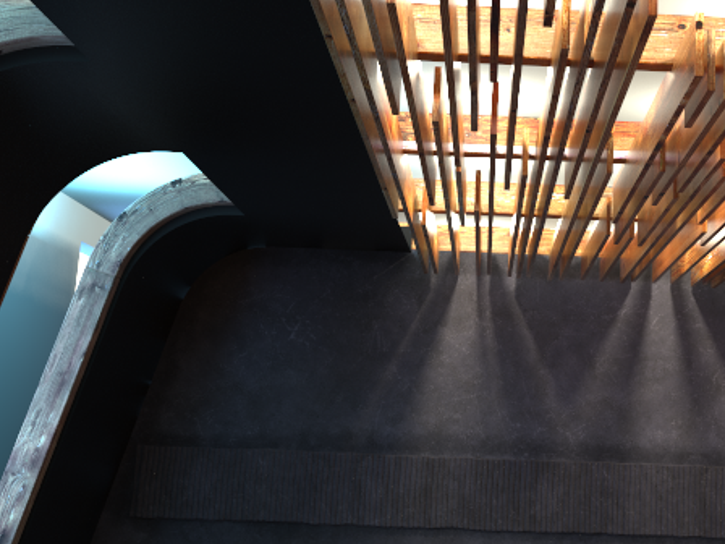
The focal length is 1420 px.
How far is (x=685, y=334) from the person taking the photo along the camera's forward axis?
954 centimetres

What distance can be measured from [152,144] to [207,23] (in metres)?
2.02

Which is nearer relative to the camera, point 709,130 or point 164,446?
point 709,130

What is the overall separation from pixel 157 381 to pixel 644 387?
3.22 metres

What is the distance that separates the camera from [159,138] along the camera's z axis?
6276mm

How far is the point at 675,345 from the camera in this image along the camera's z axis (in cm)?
953

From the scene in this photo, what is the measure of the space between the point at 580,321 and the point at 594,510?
4.01 ft

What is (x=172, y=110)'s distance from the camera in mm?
5725

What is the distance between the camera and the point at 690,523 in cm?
936

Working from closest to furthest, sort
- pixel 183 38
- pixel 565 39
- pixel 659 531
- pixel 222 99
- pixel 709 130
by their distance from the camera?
pixel 565 39, pixel 183 38, pixel 709 130, pixel 222 99, pixel 659 531

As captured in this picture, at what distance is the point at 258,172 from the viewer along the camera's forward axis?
694cm

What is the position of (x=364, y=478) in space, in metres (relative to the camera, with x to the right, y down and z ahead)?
(0.03, 1.32, 9.58)

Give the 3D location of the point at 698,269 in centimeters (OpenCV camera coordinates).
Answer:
(219, 0, 918)

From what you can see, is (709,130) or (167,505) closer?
(709,130)

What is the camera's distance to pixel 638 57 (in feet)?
13.3

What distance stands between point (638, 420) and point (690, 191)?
3.53m

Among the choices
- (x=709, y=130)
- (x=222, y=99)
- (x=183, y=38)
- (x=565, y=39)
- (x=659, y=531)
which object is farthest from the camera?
(x=659, y=531)

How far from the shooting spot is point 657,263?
9.15 meters

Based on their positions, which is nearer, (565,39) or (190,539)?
(565,39)

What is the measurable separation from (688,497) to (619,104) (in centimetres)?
532

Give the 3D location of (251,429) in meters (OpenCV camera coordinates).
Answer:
(-0.71, 1.01, 9.70)

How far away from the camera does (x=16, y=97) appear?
17.6ft

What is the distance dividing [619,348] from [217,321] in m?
2.69
